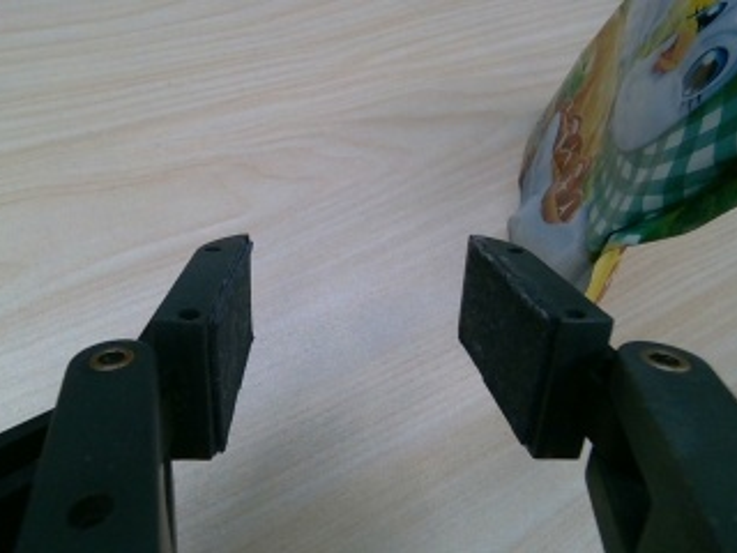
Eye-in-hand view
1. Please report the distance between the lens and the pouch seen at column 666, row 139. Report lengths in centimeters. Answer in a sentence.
Relative to the camera, the pouch seen at column 666, row 139 sits at a depth of 11.1 cm.
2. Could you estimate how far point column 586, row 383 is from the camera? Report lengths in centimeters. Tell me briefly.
Point column 586, row 383 is at a depth of 8.2 cm.
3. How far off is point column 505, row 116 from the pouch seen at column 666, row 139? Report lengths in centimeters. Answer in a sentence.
The distance of the pouch seen at column 666, row 139 from point column 505, row 116 is about 12.2 cm.
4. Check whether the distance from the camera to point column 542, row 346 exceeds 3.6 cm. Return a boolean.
true
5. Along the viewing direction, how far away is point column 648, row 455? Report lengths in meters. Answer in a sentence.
Along the camera's viewing axis, point column 648, row 455 is 0.064 m out.
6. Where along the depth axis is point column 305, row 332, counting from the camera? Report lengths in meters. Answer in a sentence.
Looking through the camera, point column 305, row 332 is about 0.147 m away.
